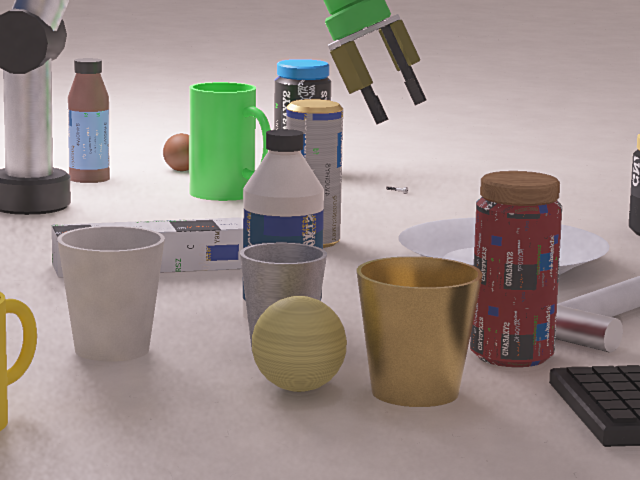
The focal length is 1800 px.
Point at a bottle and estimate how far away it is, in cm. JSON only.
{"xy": [88, 124], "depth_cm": 193.7}
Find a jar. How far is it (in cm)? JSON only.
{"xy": [517, 268], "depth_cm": 132.3}
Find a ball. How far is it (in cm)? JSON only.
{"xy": [299, 343], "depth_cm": 124.5}
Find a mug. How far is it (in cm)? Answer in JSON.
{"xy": [223, 139], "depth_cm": 186.6}
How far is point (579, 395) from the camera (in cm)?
124.3
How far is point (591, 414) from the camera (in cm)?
120.8
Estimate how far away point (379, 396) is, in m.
1.267
